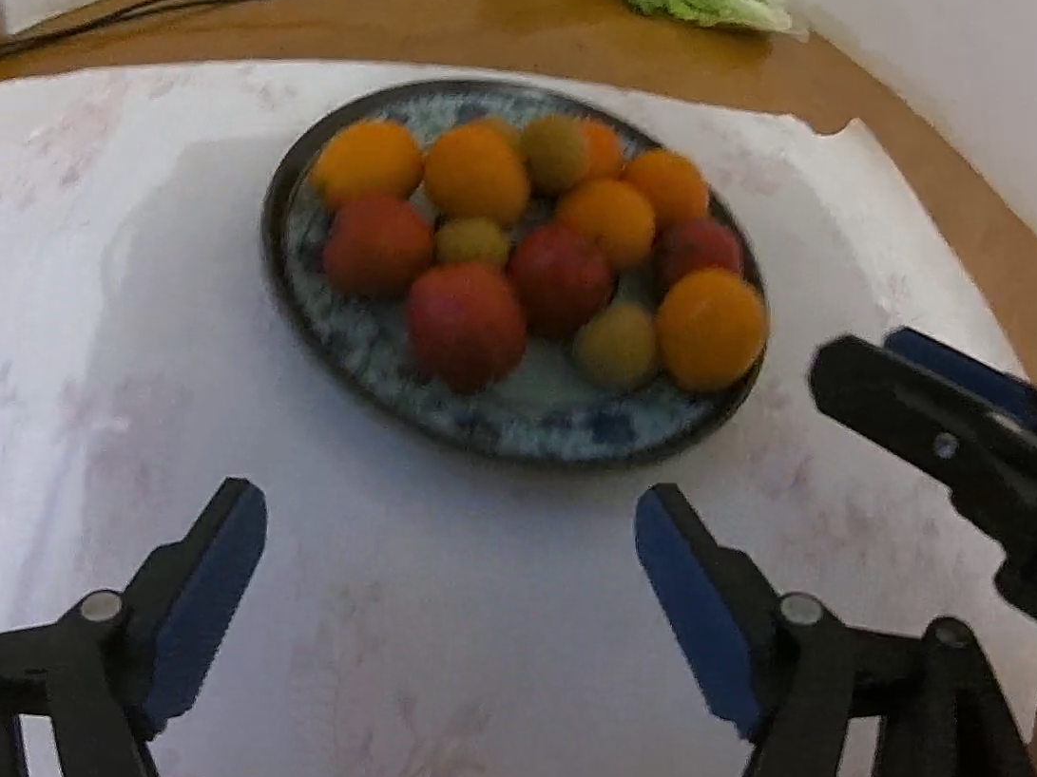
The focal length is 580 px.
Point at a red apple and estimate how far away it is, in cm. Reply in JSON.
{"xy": [558, 270], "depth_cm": 16.1}
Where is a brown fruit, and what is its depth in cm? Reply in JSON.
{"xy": [378, 248], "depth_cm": 15.7}
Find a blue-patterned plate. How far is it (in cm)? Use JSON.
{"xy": [543, 415], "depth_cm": 16.2}
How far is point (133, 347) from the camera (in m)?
0.159
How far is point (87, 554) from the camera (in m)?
0.123
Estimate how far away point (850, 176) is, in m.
0.289
